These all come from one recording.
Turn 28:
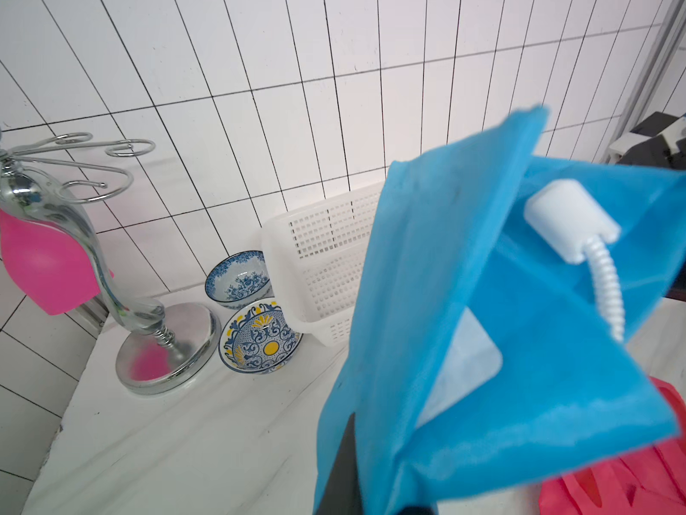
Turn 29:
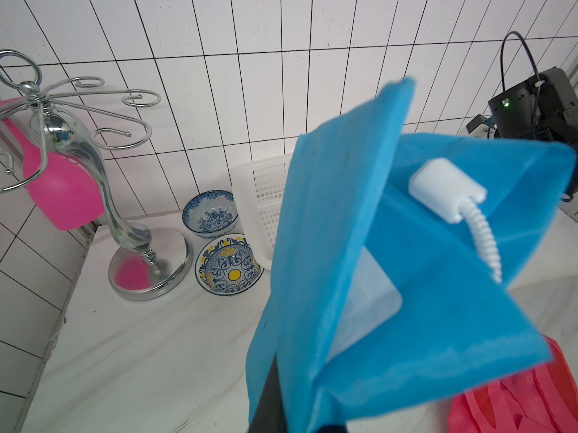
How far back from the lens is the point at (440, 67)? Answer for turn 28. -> 492mm.
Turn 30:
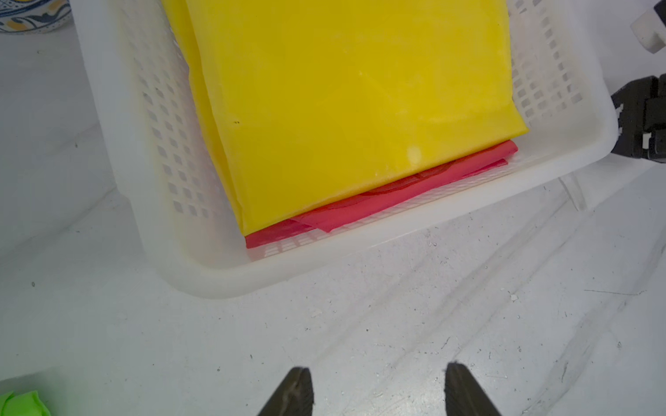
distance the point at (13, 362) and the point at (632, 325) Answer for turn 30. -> 575mm.
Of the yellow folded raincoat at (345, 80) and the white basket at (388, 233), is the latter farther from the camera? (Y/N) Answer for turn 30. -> N.
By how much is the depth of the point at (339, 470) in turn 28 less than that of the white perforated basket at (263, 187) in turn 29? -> 529mm.
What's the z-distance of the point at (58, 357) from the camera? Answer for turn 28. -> 497mm.
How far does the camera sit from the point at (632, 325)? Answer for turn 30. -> 313mm.
